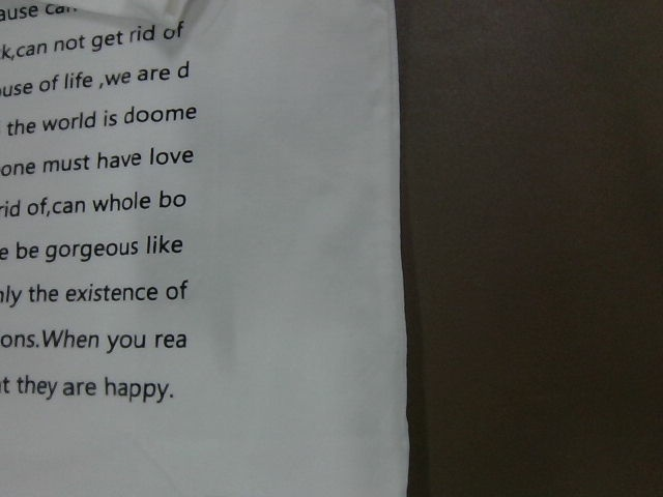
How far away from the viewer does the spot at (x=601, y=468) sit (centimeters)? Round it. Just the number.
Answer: 19
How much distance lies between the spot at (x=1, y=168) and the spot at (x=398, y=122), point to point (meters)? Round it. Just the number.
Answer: 0.21
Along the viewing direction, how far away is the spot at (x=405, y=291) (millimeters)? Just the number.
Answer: 213
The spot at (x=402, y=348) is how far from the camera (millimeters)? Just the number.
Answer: 211
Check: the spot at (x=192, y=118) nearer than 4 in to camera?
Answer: no
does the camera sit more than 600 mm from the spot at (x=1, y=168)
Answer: no
